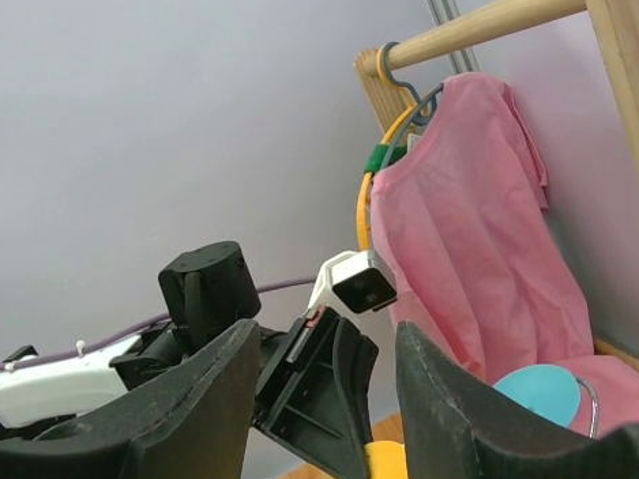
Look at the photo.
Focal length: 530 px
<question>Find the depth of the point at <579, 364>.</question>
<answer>about 29.5 in</answer>
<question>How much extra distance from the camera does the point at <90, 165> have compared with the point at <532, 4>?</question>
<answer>about 18.9 in</answer>
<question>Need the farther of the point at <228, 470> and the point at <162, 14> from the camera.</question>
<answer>the point at <162, 14></answer>
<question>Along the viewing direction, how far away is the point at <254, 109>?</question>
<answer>about 34.2 in</answer>
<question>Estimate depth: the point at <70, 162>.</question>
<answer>about 33.0 in</answer>
